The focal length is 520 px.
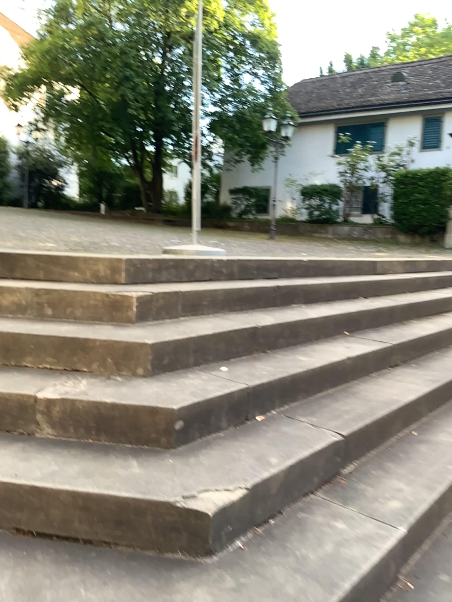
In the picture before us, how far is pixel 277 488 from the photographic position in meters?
1.63

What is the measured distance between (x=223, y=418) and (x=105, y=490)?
609 mm

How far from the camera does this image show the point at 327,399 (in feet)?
7.93

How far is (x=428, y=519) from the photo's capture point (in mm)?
1895

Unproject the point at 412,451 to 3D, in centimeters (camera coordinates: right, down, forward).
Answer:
(80, 65, 223)

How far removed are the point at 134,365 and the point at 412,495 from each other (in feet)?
3.73

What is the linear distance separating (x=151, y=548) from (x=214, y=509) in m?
0.21

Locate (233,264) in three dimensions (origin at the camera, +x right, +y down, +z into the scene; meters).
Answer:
(0.05, -0.24, 3.44)

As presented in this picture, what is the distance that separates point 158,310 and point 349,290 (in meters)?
1.98

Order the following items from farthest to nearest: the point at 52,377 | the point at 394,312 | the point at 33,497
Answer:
the point at 394,312, the point at 52,377, the point at 33,497

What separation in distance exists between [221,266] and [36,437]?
1804 mm

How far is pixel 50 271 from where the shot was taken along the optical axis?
279cm

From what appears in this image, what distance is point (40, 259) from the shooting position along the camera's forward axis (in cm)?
282

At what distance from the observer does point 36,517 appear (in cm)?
149

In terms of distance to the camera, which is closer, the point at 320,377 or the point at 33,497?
the point at 33,497

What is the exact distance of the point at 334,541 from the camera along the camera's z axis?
1.55m

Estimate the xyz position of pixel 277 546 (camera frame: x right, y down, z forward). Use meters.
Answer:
(0.15, 0.70, 1.49)

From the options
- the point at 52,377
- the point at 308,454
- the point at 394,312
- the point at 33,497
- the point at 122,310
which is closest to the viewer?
the point at 33,497

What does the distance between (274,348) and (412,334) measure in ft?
4.64

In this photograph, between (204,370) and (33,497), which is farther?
(204,370)

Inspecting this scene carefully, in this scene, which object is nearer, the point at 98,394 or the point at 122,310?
the point at 98,394

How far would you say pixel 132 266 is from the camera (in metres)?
2.85

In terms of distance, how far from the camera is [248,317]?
2893 mm
